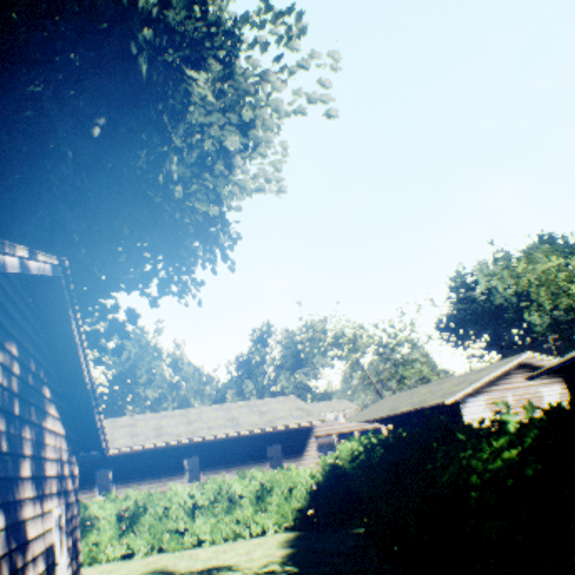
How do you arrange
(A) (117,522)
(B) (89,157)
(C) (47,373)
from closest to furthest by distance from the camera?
1. (C) (47,373)
2. (B) (89,157)
3. (A) (117,522)

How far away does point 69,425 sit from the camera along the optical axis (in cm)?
1006

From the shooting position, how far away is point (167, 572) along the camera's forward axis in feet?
54.2

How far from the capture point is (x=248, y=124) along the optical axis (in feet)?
60.7

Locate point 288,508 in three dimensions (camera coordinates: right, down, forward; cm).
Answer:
(-8, 872, 2148)

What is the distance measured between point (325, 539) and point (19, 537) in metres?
15.1

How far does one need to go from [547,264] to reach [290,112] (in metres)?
72.3

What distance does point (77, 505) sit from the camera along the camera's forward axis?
10290mm

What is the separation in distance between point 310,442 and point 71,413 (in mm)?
24676

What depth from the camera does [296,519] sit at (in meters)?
22.7

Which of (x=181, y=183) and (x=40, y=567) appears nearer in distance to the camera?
(x=40, y=567)

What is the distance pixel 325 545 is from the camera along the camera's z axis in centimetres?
1765

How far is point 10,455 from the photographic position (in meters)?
5.57

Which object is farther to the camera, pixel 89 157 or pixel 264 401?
pixel 264 401

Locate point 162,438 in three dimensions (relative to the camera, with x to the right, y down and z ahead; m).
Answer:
(-7.30, 8.72, 30.48)

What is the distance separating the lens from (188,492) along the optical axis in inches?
825

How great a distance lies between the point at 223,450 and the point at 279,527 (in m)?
10.2

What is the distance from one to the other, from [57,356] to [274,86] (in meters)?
11.7

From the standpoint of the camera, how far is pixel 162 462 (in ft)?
101

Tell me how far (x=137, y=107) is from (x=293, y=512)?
1738 centimetres

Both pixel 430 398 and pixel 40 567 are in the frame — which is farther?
pixel 430 398

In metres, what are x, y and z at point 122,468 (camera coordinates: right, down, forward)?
(-9.57, 10.42, 30.13)

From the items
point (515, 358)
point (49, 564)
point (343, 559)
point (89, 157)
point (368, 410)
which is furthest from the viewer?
point (368, 410)
